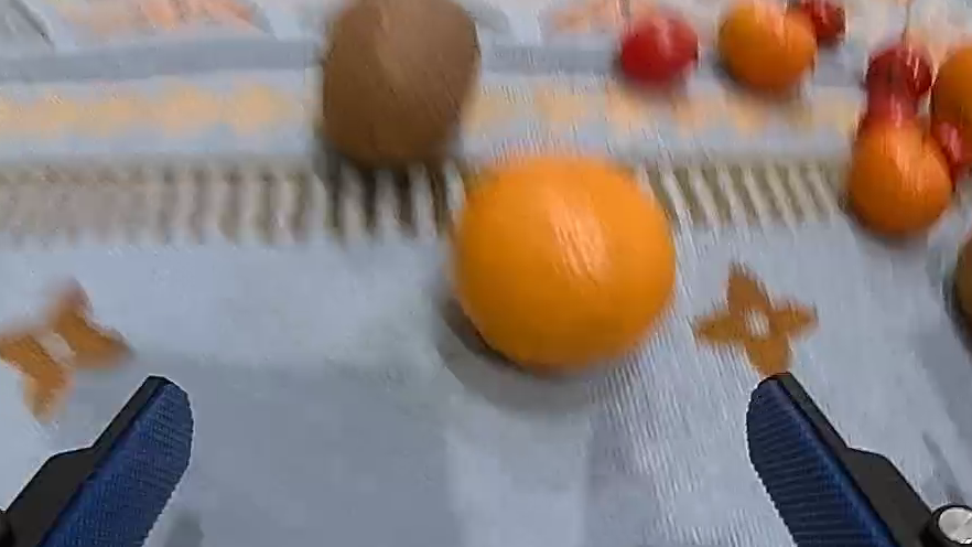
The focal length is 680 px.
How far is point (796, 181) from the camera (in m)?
0.232
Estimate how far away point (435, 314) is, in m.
0.180
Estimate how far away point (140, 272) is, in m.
0.178
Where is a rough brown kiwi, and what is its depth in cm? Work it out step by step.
Pixel: (406, 55)
Edge pixels: (322, 70), (477, 75)
Apparent span = √((477 - 322)² + (75 - 70)²) = 155 px
True span ≈ 4.6 cm
Depth = focal length × true span / apparent span = 680 × 4.6 / 155 = 20.2 cm
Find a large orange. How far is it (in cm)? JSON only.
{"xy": [564, 265], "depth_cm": 14.5}
